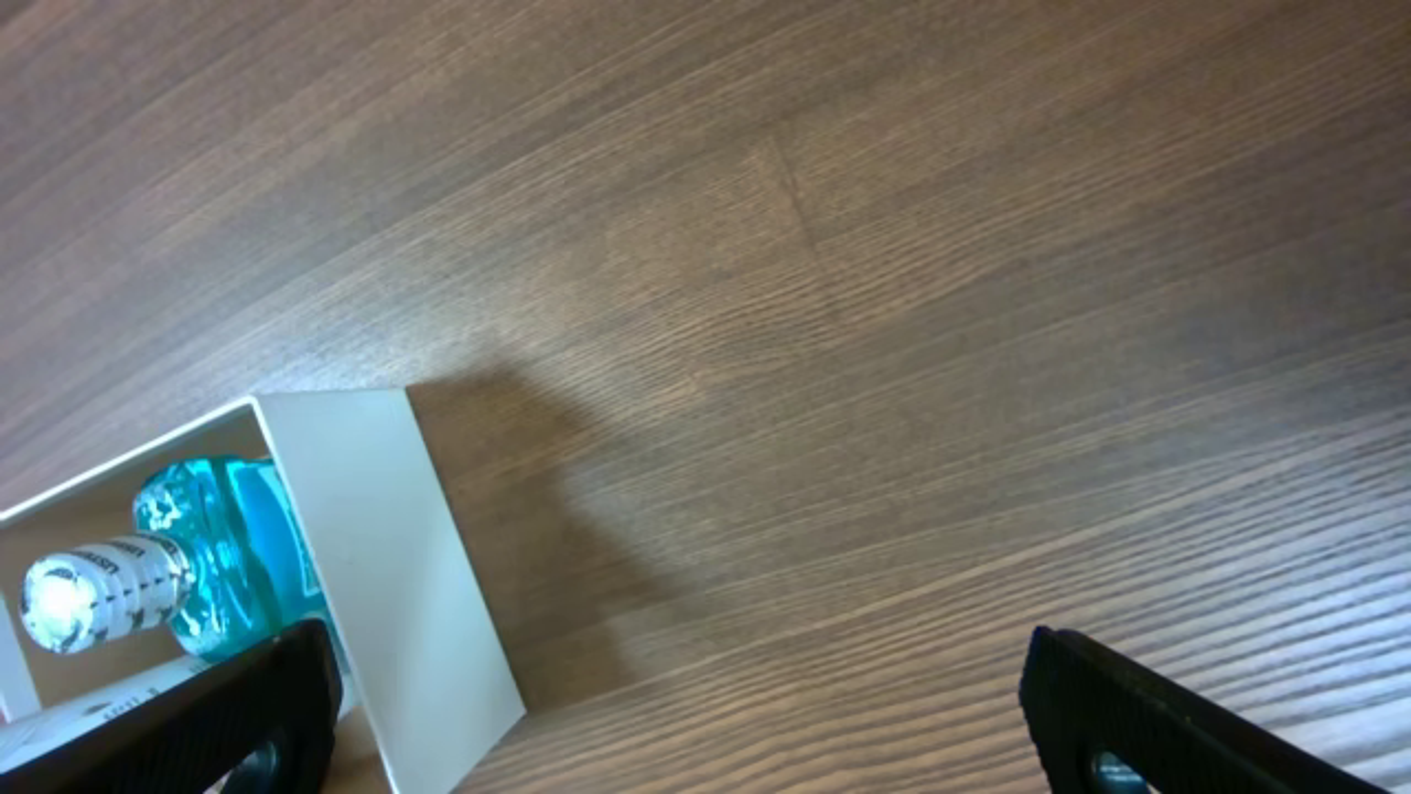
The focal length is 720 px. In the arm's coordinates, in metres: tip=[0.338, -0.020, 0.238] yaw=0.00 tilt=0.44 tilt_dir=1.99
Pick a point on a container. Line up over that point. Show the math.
Container: pixel (415, 552)
Where the gripper would land: (800, 454)
Gap right in the picture ≈ -0.177 m
Gap up in the picture ≈ -0.048 m
Picture right, in the arm's axes = (cos(yaw), sin(yaw)) = (cos(0.00), sin(0.00)) = (1.000, 0.000)
Picture up, in the arm's axes = (-sin(yaw), cos(yaw)) = (0.000, 1.000)
Move = gap right · picture right + gap up · picture up = -0.177 · (1.000, 0.000) + (-0.048) · (0.000, 1.000) = (-0.177, -0.048) m
Target = tip + move = (0.338, -0.020) + (-0.177, -0.048) = (0.161, -0.068) m
Distance to move = √((-0.177)² + (-0.048)²) = 0.183 m
Lined up to begin with (within 0.02 m)? 0.183 ≥ 0.02, so no
